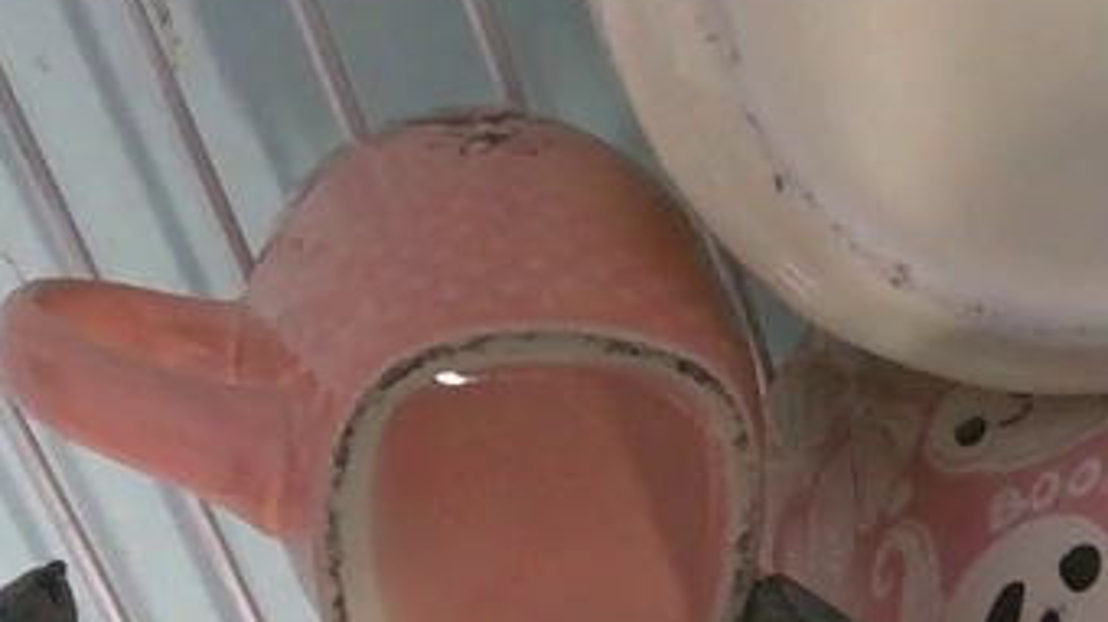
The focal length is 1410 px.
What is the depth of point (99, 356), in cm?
16.0
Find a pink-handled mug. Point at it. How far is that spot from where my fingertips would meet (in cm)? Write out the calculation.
Where the fingertips would meet: pixel (404, 606), depth ≈ 14.9 cm
Pink-handled mug: pixel (461, 405), depth ≈ 13.0 cm
Ahead = object depth - fingertip depth = 13.0 - 14.9 = -1.9 cm
Right of the fingertips ≈ 0.5 cm
Down from the fingertips ≈ -2.1 cm
Distance = √(ahead² + right² + down²) = √((-1.9)² + 0.5² + (-2.1)²) = 2.9 cm
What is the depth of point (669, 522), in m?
0.134
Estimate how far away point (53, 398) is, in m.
0.164
